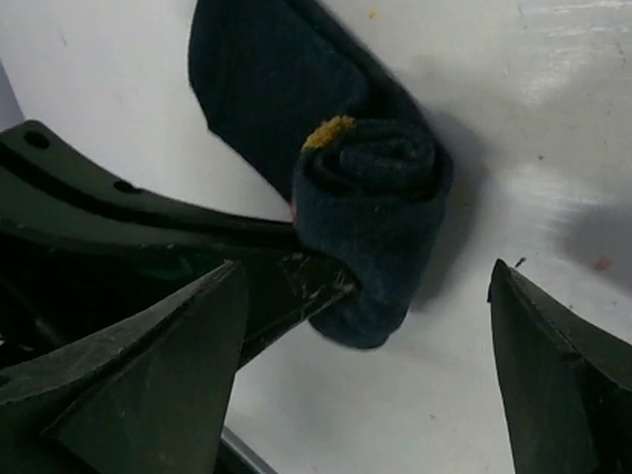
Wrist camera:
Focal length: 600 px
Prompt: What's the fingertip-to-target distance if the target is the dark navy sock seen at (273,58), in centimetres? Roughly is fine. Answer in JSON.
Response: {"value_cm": 9}

